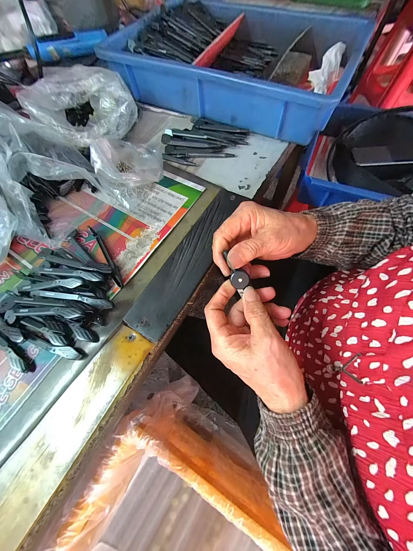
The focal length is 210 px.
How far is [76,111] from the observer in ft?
1.254

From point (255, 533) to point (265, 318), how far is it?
28.4 centimetres

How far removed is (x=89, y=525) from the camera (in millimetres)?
284

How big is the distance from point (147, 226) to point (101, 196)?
10.0 cm

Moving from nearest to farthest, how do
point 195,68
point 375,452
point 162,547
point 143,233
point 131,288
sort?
point 375,452 < point 131,288 < point 143,233 < point 195,68 < point 162,547

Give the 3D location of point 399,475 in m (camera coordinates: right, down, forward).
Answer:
(0.136, 0.141, 0.145)

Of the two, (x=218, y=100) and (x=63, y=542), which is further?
(x=218, y=100)

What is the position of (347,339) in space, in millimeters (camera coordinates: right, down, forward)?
(149, 67, 217)

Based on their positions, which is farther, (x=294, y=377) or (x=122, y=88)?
(x=122, y=88)

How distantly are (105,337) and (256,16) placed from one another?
703 millimetres

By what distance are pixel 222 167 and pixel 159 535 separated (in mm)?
700

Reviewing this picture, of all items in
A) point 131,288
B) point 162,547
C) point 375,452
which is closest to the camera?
point 375,452

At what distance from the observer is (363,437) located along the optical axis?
175 millimetres

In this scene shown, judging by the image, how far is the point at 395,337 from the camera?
0.174 meters

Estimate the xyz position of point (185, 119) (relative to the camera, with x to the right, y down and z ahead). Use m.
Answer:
(-0.041, -0.313, 0.414)

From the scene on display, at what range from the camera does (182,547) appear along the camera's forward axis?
390 mm

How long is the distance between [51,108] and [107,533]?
78.4 cm

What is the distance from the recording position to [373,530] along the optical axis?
0.525 feet

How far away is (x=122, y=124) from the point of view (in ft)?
1.139

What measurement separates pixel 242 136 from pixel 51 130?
304 mm

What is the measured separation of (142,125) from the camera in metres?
0.405

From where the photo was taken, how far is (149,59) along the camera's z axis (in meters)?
0.353

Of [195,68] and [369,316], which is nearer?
[369,316]
